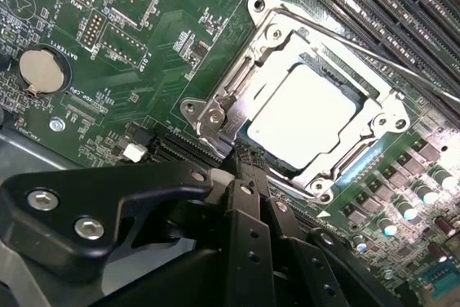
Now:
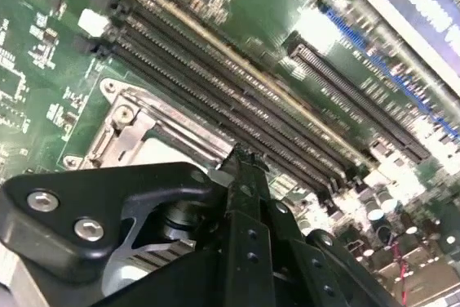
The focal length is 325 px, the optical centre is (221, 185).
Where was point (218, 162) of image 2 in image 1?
[366, 97]
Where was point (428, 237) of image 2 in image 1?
out of view
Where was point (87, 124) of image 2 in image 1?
[219, 56]
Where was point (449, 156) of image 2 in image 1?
out of view
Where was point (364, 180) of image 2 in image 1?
out of view
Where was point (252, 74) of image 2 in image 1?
out of view
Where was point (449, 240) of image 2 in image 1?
out of view
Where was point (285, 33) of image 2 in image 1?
out of view
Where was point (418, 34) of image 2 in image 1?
out of view
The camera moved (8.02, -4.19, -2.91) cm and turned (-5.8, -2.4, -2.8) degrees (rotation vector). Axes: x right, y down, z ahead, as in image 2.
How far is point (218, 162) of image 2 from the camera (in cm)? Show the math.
Same point in image 1: (366, 97)
Lens distortion: small
Without the rotation = (366, 97) rotated by (5.8, 2.4, 2.8) degrees = (393, 66)
Disparity in x = 393 − 218 = 175 px
Pixels from centre = 393 − 221 = 172 px
Depth = (focal length × move right − pixels from centre × move ahead) ÷ disparity = (325 × 8.02 − 172 × (-2.91)) ÷ 175 = (2606.5 − (-500.52)) ÷ 175 = 3107.02 ÷ 175 = 17.8 cm
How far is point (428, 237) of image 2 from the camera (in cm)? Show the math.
Same point in image 1: out of view, so can't triangulate
Depth ≈ 19.5 cm
